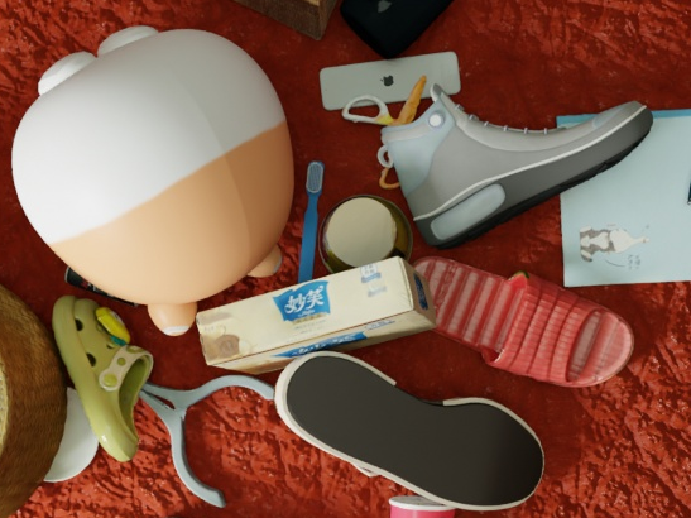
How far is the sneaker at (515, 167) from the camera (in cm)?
117.1
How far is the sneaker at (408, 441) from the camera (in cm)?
118.8
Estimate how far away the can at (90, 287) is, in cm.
123.3
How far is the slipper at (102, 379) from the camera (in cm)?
118.3
